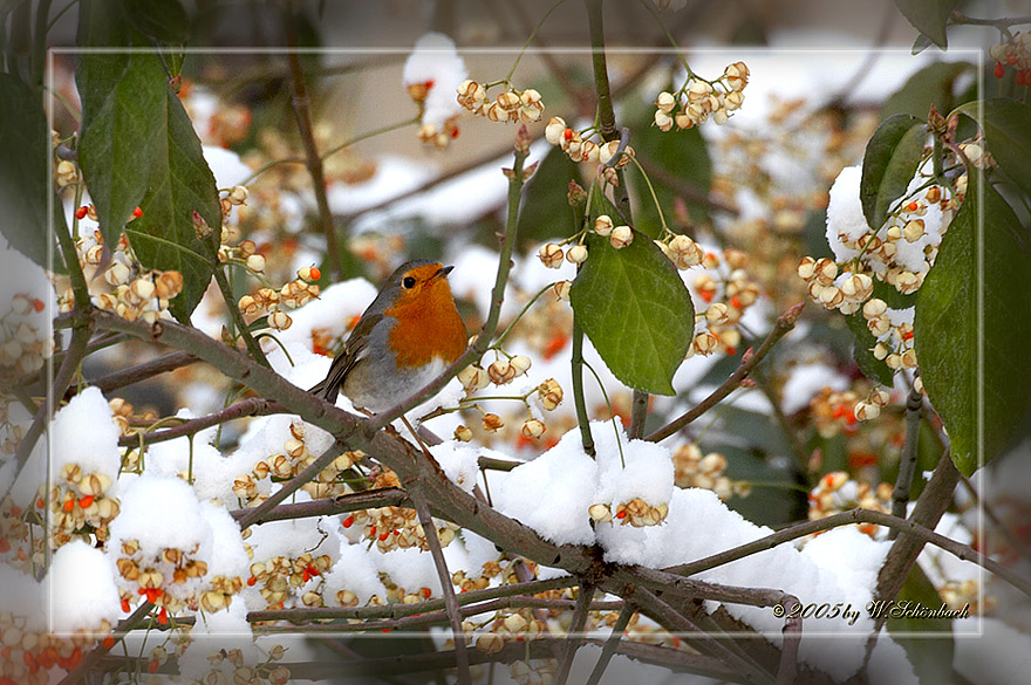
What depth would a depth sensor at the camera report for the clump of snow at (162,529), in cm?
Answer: ~81.1 cm.
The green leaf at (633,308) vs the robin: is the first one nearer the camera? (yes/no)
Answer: Yes.
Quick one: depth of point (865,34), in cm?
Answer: ~105.5 cm.
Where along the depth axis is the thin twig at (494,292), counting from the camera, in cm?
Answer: ~78.6 cm.
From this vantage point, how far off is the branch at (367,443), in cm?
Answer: ~88.4 cm.
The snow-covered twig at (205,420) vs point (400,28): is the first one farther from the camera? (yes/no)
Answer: No.
